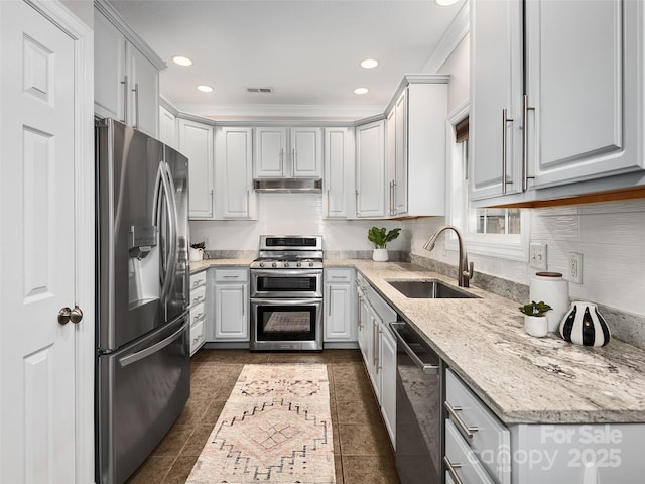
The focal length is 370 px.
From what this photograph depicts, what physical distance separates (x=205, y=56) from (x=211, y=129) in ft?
3.46

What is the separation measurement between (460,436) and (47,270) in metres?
1.55

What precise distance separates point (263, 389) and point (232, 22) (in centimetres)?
274

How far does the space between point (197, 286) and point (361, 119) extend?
2438mm

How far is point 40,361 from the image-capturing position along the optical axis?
138 centimetres

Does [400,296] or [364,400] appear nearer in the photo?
[400,296]

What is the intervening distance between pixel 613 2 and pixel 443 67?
233cm

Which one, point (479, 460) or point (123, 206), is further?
point (123, 206)

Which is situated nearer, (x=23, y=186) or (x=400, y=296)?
(x=23, y=186)

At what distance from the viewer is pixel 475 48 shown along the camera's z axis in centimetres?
157

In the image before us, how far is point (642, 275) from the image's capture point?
1.13 meters

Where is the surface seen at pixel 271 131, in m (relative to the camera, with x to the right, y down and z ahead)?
(-0.56, -1.22, 4.13)

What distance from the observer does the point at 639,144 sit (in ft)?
2.46

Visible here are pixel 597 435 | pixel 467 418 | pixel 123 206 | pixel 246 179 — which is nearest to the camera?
pixel 597 435

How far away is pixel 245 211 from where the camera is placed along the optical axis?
4.18m

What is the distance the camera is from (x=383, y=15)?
2.51 meters

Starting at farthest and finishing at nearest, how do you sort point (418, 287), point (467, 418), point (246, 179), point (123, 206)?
point (246, 179)
point (418, 287)
point (123, 206)
point (467, 418)

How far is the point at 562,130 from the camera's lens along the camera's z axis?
1002 millimetres

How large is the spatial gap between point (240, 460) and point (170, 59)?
3090 mm

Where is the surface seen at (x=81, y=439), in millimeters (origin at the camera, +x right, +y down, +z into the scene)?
(-1050, 857, 1620)

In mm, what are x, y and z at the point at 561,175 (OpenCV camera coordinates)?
(644, -178, 1001)

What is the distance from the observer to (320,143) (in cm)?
414

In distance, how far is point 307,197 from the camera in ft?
14.6
